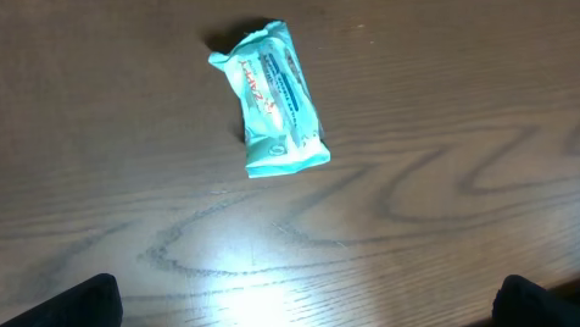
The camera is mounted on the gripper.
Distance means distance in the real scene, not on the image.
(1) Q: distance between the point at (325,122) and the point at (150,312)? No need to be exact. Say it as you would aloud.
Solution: Twenty-three centimetres.
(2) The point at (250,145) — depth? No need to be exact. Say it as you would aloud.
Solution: Thirty-two centimetres.
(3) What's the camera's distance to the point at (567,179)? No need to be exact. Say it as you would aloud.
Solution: Forty-three centimetres.
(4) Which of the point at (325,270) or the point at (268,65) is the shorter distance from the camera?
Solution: The point at (268,65).
